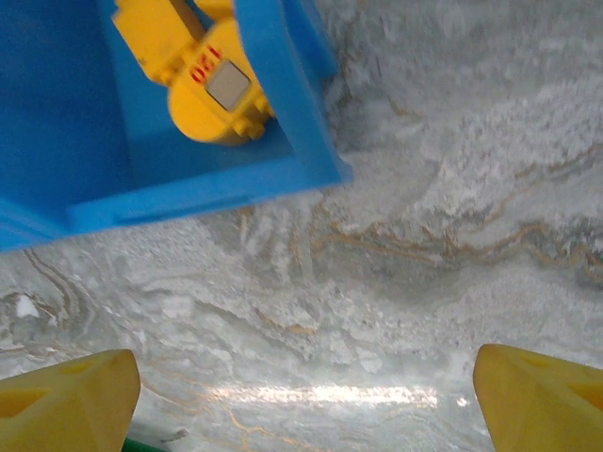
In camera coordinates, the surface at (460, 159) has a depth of 18 centimeters.
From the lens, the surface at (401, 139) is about 19 centimeters away.
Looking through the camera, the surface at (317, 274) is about 21 centimeters away.
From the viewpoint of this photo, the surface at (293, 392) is 22 centimeters away.
